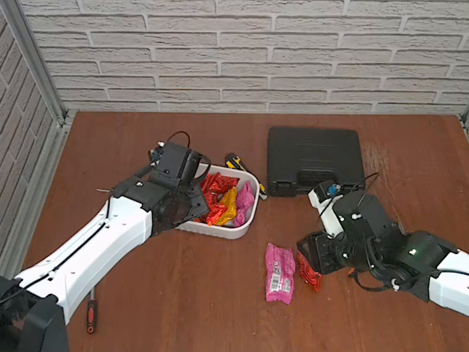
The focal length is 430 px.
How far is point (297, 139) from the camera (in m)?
1.132
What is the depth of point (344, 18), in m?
1.045
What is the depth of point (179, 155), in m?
0.667
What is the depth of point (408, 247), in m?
0.583
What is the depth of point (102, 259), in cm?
51.1
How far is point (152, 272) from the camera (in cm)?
93.3
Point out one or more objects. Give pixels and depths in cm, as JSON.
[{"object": "pink tea bag packet", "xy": [280, 260], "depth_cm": 91.2}]
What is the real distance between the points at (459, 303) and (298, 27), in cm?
73.7
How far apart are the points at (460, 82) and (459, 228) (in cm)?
42.3
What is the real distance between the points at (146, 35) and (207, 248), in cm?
54.4
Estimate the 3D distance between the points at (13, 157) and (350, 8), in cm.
88.3
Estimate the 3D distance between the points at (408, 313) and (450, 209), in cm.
30.5
